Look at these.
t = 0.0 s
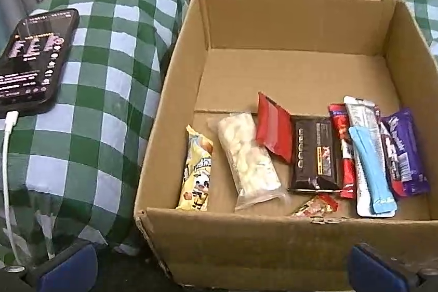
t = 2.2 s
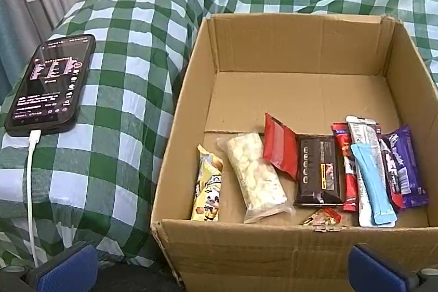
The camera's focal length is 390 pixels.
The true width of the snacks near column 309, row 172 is 50 millimeters.
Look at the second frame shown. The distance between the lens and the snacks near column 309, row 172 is 441 millimeters.
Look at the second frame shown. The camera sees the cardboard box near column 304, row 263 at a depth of 332 millimeters.
